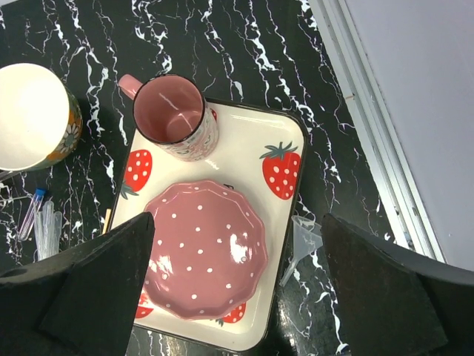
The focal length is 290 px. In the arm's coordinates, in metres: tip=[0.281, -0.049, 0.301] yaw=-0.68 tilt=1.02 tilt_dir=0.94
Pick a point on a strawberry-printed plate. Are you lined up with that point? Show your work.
Strawberry-printed plate: pixel (257, 159)
Spot straight below the gripper: (254, 222)
Offset right in the picture ≈ 0.006 m
Offset up in the picture ≈ 0.095 m
Picture right, in the arm's axes = (cos(yaw), sin(yaw)) = (cos(-0.68), sin(-0.68)) = (0.778, -0.629)
Picture up, in the arm's axes = (-sin(yaw), cos(yaw)) = (0.629, 0.778)
Move = offset right × picture right + offset up × picture up = 0.006 × (0.778, -0.629) + 0.095 × (0.629, 0.778) = (0.064, 0.070) m
New position = tip + move = (0.281, -0.049) + (0.064, 0.070) = (0.345, 0.021) m
Length of the move = √(0.064² + 0.070²) = 0.095 m
Lined up (within 0.02 m)? 0.095 ≥ 0.02, so no
